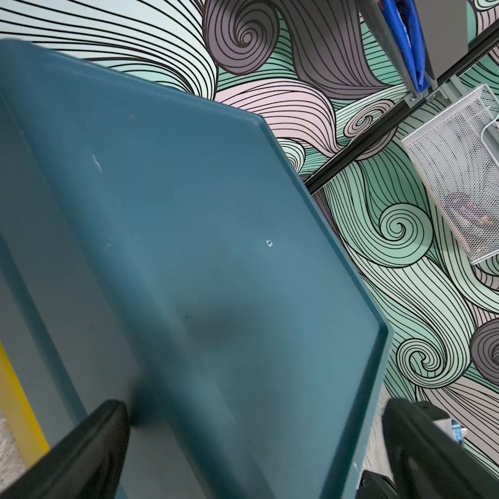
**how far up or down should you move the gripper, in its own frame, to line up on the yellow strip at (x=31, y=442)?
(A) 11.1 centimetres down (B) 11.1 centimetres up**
(A) 11.1 centimetres down

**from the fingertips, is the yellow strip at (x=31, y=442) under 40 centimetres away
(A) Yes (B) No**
(A) Yes

